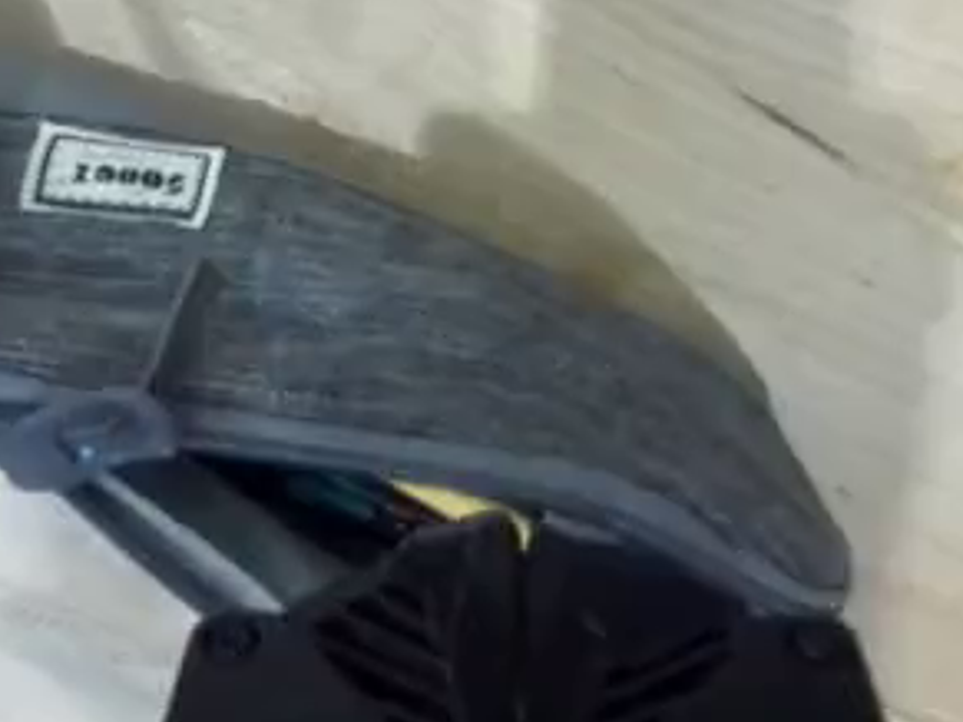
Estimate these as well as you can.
> the depth at the label?
about 240 mm
> What's the biggest dimension of the label?
about 36 mm
